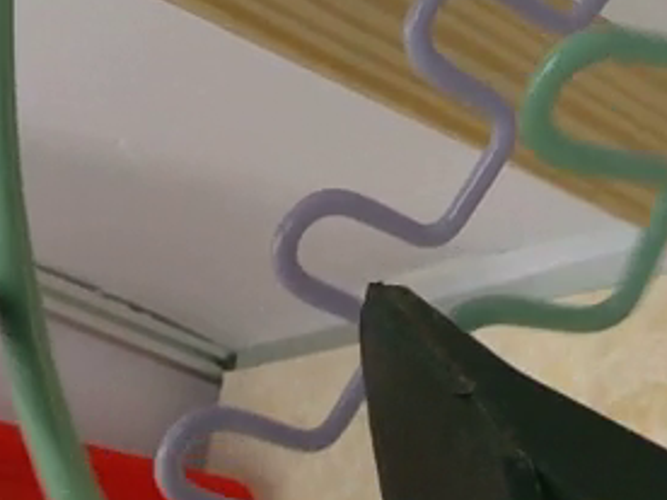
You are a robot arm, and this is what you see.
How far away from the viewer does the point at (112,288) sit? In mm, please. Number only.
925
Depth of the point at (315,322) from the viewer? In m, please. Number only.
0.899
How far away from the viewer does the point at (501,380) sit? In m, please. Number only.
0.108
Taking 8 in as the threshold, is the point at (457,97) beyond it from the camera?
yes
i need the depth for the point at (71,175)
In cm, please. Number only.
73.3
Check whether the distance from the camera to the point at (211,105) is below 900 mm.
yes
